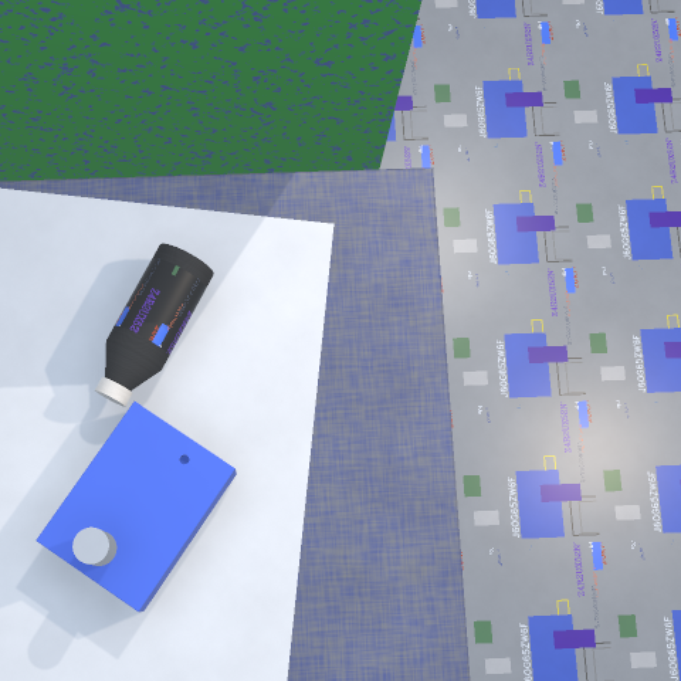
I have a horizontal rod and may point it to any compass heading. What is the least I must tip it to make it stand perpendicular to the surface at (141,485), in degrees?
90°
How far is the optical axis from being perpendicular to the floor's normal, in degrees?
76°
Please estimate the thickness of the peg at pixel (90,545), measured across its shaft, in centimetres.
3 cm
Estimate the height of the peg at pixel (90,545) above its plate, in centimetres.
5 cm
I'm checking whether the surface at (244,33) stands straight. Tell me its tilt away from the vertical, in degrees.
0°
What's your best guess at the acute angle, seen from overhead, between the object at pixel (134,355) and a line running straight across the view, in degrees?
64°
